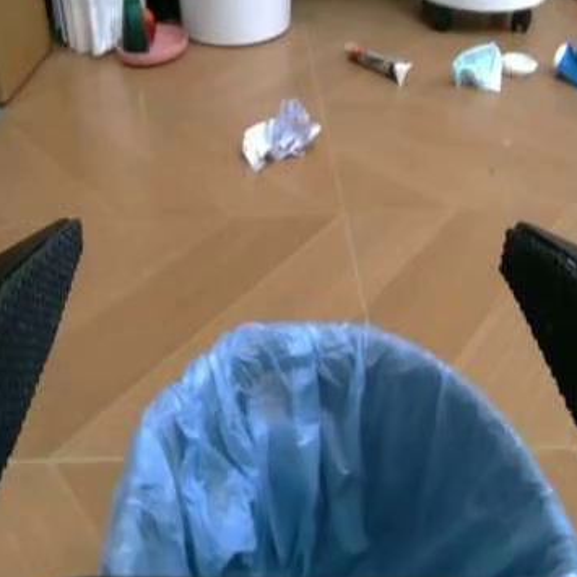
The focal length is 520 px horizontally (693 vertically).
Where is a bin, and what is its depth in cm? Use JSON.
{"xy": [343, 475], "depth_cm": 38.1}
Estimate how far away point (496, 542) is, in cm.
29.9
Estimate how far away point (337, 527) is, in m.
0.400
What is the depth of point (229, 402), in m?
0.343
